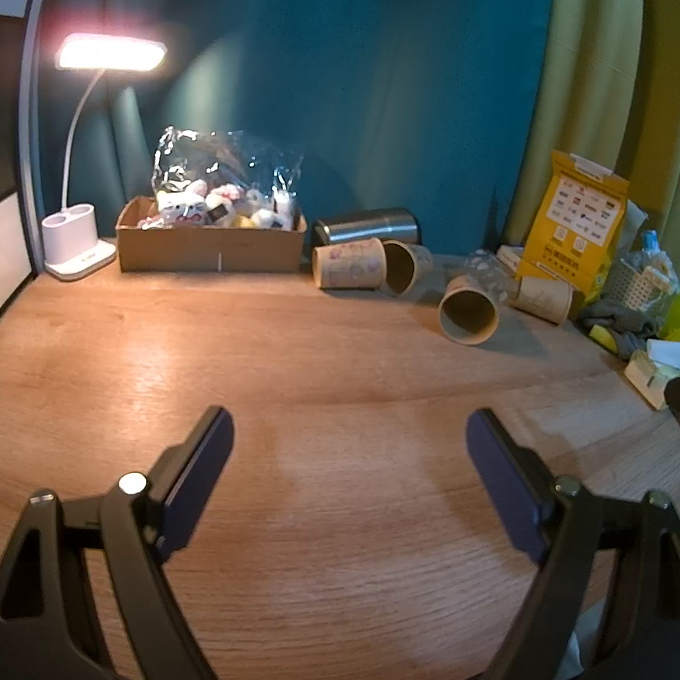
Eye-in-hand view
The cardboard box located at (162, 249) is how far from the cup located at (350, 264) (centimetres)?
Approx. 25.2 cm
How wide must the gripper open to fit around the cup located at (350, 264) (centimetres)?
Approx. 6.1 cm
Give an estimate of the overall length of the cup located at (350, 264). Measure in centimetres.
Approx. 9.6 cm
Estimate the distance between the camera and the cardboard box located at (162, 249). Measure in centimetres.
Approx. 41.2 cm
